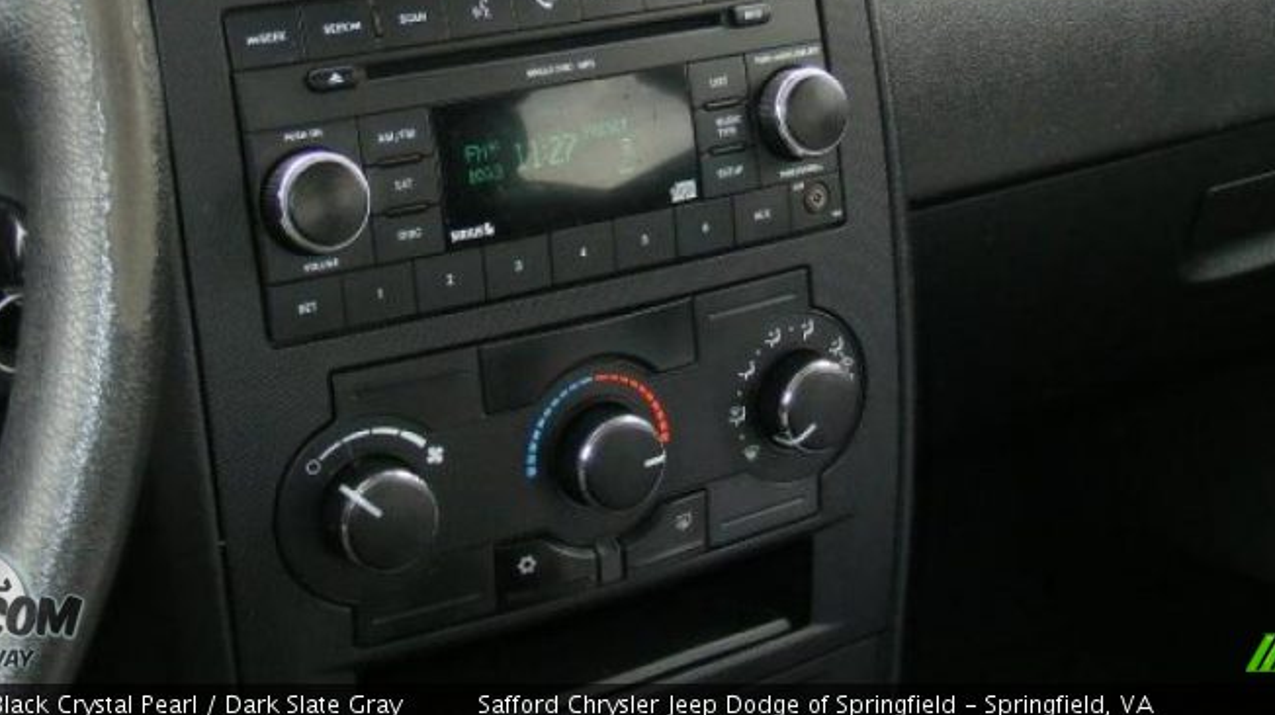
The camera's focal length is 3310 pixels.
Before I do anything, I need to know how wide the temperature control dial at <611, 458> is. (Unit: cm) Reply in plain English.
The temperature control dial at <611, 458> is roughly 3.5 cm across.
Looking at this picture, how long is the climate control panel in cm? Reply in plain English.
End to end, the climate control panel spans about 19.8 cm.
